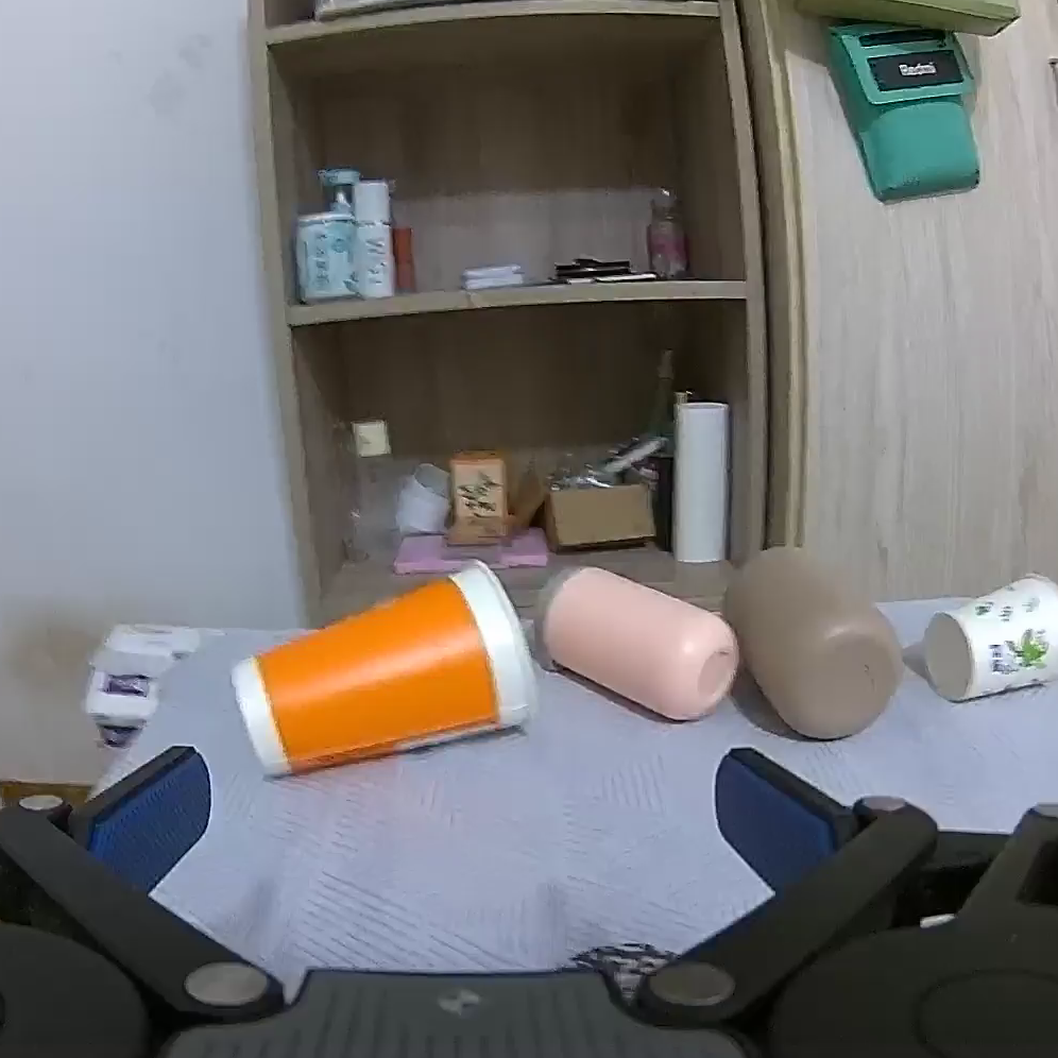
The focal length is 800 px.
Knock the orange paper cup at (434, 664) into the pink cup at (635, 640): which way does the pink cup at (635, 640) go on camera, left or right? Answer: Right
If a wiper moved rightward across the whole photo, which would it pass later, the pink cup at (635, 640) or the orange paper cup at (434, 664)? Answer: The pink cup
